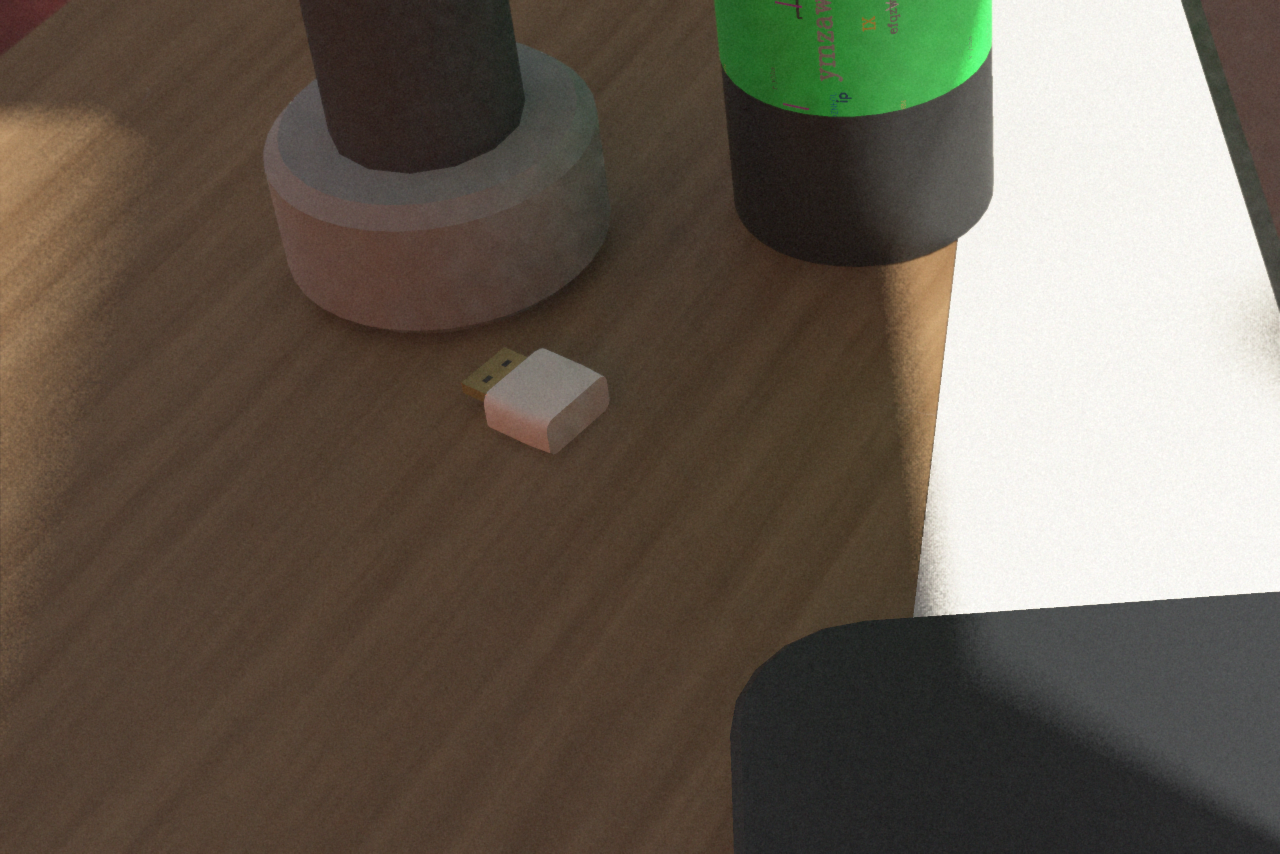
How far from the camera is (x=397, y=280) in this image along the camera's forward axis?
1.721 ft

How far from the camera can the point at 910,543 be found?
47.2 cm

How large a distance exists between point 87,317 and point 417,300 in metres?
0.084

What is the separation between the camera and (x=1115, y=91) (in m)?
0.581

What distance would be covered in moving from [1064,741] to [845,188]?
6.10 inches

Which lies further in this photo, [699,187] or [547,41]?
[547,41]

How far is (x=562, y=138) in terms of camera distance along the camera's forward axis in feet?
1.734

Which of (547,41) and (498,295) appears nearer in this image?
(498,295)

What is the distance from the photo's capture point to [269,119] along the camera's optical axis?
612 millimetres

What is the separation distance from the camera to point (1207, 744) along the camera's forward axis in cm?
41.2

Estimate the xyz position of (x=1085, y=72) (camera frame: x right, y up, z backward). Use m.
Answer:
(0.108, 0.086, -0.588)

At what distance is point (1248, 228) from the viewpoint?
1.755 feet

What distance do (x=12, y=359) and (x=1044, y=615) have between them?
245mm

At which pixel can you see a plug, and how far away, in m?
(538, 397), 0.502 m

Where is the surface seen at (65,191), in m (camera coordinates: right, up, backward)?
(-0.141, 0.058, -0.597)

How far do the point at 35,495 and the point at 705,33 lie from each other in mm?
215

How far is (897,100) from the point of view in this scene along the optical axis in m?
0.511

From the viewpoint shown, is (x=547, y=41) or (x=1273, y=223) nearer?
(x=1273, y=223)
